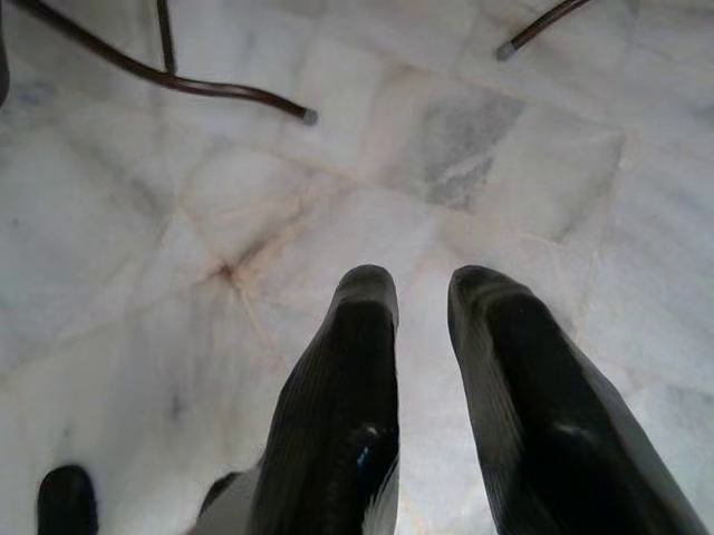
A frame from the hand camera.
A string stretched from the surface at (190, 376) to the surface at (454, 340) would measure 65.0 centimetres.
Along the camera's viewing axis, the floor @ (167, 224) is 74.2 centimetres out.
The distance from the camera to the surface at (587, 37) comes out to 86.3 centimetres.
